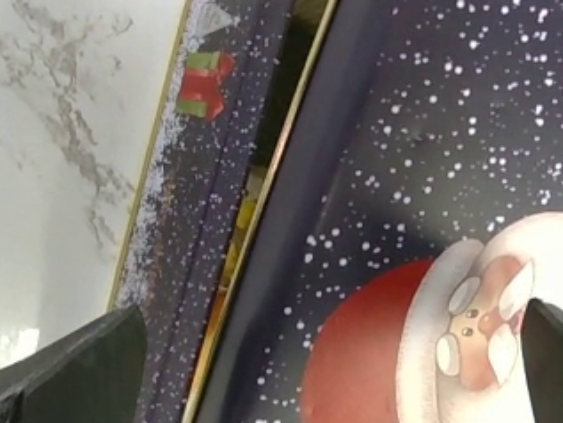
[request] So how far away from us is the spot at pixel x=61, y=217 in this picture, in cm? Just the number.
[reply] 21.2
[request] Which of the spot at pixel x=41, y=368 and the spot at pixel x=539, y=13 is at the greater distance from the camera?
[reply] spot at pixel x=539, y=13
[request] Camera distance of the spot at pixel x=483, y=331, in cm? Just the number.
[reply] 15.3
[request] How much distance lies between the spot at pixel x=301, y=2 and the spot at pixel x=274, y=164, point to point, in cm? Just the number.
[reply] 3.7
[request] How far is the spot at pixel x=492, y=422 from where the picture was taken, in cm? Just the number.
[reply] 16.2
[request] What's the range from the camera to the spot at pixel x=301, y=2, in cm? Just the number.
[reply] 15.1
